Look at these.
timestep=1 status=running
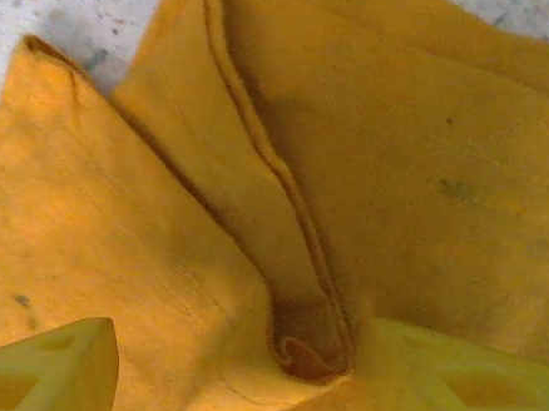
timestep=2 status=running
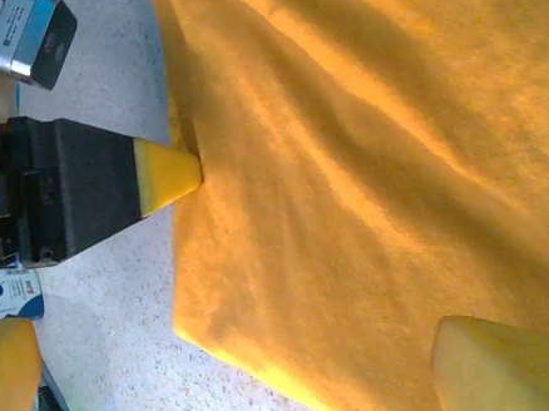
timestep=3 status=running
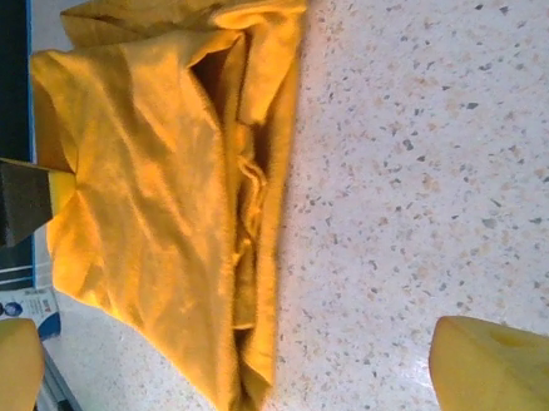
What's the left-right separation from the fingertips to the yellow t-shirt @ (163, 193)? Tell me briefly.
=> Just about 42mm left.
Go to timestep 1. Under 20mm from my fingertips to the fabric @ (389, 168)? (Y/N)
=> N.
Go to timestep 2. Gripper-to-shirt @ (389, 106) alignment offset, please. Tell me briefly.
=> 50mm right and 18mm up to line up with the shirt @ (389, 106).
